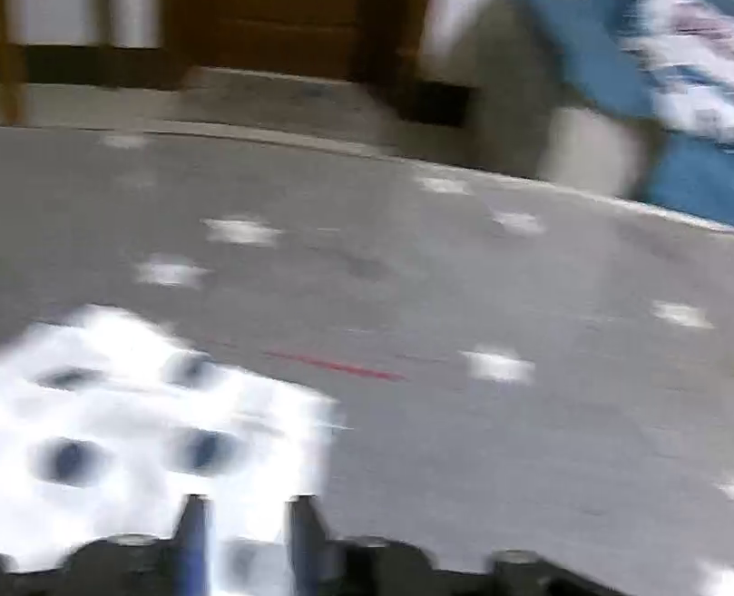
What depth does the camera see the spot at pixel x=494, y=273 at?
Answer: 34.7cm
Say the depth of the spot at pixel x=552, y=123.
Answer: 117.8cm
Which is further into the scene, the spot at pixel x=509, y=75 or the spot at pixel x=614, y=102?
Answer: The spot at pixel x=509, y=75
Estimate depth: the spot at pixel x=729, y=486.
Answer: 25.8cm
